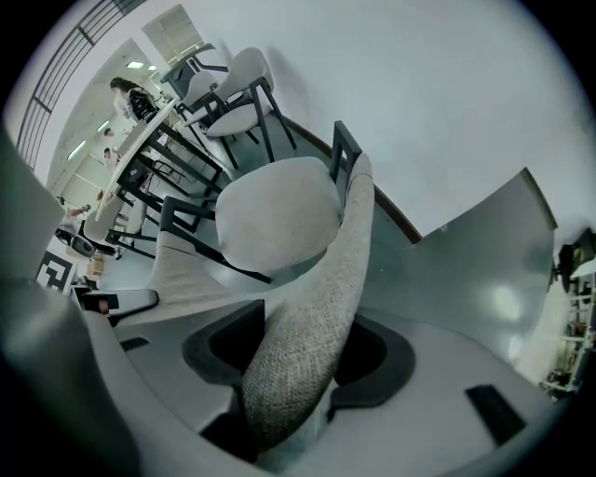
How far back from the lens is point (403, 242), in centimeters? About 69.5 cm.
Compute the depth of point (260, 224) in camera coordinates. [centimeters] The depth is 39.9 cm.
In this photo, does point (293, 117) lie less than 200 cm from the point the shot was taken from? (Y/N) Y
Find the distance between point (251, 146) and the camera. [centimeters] That's 121.0 cm.
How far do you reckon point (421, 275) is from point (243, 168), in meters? Close to 1.524 m.
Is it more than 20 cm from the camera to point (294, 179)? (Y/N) Y
